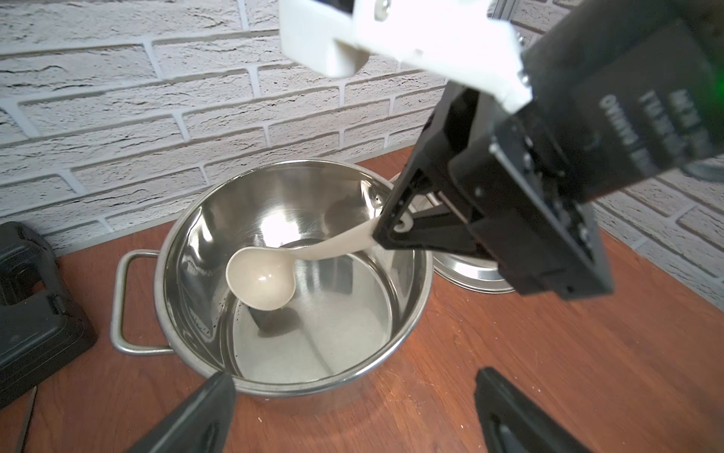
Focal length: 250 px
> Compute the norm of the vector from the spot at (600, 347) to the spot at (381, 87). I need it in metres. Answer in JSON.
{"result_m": 0.583}
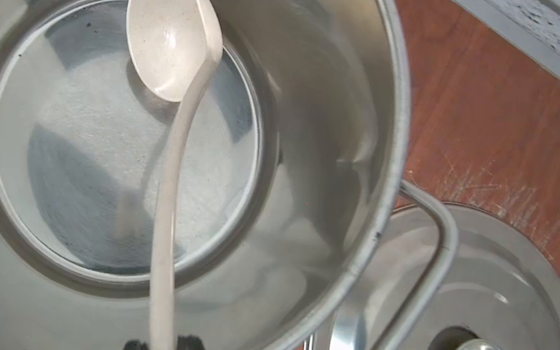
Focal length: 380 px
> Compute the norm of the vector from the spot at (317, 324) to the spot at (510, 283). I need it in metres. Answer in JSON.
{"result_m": 0.305}
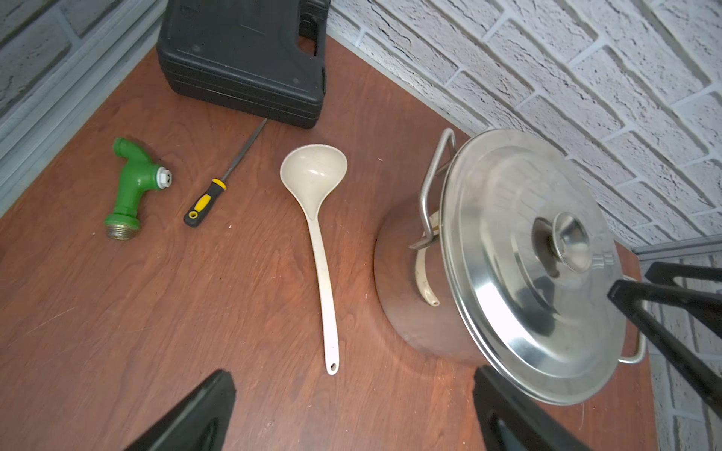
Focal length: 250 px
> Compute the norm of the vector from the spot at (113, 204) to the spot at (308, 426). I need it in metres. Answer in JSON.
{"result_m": 0.323}
